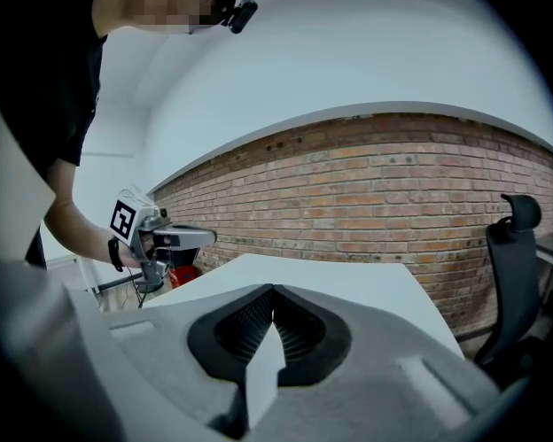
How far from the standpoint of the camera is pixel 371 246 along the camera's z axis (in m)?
0.574

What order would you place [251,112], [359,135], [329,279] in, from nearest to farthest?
[329,279] → [359,135] → [251,112]

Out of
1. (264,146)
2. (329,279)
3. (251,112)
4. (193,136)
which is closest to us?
(329,279)

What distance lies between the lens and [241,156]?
85.7cm

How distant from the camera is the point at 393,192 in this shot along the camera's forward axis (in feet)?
1.633

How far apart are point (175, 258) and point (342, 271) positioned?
55.2 centimetres

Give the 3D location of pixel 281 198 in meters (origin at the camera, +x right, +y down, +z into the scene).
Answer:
(0.028, -0.129, 0.768)

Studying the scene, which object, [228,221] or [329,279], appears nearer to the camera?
[329,279]

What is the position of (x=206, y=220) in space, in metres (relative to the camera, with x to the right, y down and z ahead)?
(-0.627, -0.008, 1.127)

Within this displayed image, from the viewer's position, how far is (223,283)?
0.469m

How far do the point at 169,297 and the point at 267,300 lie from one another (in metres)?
0.508

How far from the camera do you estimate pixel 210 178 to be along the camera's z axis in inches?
40.75

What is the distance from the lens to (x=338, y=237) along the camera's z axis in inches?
25.54

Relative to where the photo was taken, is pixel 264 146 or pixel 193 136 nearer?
pixel 264 146

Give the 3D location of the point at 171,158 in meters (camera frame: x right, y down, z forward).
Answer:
(-1.071, -0.633, 1.083)

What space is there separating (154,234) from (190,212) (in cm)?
128.4

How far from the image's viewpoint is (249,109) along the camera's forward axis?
2.026ft

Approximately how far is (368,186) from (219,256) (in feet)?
3.916

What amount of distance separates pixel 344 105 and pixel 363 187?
14.79 inches

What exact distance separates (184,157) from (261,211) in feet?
2.824

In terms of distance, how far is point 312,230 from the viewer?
2.325ft

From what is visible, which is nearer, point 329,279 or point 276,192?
point 329,279

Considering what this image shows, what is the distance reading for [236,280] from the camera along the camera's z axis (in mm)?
496
